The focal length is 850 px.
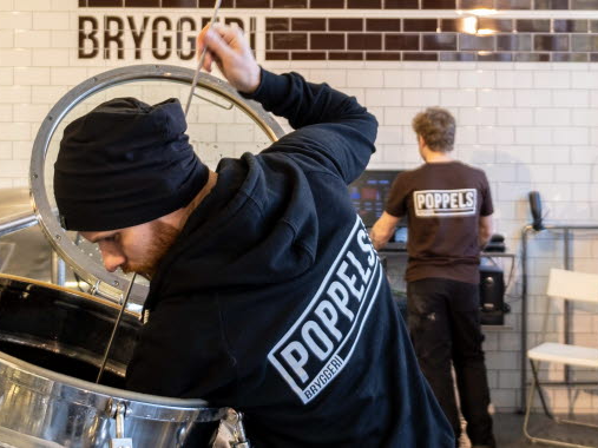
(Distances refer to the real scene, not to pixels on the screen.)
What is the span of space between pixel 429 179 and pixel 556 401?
2207mm

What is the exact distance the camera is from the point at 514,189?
555cm

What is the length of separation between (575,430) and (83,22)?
3965 mm

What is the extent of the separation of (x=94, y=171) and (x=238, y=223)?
21cm

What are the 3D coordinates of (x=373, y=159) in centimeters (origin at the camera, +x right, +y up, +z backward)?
(48, 42, -554)

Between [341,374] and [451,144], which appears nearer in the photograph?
[341,374]

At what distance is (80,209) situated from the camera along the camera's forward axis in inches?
47.6

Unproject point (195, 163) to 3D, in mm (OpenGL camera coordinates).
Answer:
(-157, 92, -1279)

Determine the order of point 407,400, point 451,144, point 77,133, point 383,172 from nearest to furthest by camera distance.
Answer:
point 77,133 < point 407,400 < point 451,144 < point 383,172

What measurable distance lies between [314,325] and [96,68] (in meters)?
4.43

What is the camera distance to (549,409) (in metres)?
5.59

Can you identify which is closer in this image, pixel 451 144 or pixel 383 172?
pixel 451 144

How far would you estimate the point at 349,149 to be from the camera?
169 centimetres

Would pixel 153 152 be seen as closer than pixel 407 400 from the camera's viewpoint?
Yes

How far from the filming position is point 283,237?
4.01 ft

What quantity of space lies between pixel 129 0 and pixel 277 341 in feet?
14.9

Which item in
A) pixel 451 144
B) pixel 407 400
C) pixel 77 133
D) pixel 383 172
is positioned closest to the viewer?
pixel 77 133

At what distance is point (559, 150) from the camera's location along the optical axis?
560 centimetres

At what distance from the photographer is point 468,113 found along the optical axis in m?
5.55

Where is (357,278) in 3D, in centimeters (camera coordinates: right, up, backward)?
(10, -9, -141)

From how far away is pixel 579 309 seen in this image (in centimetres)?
561

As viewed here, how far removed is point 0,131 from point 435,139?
9.21 ft

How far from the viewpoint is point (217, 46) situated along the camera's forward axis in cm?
171
